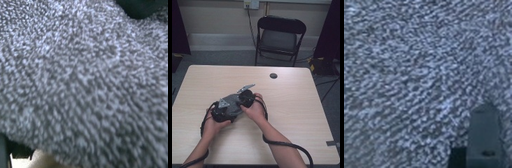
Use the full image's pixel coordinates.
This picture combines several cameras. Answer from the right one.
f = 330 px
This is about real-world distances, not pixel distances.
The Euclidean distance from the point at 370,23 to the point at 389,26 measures 0.006 meters.
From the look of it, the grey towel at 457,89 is 0.099 meters from the camera.
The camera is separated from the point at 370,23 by 0.118 meters.
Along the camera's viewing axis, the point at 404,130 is 0.092 meters out.
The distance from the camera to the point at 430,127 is 0.092 meters.
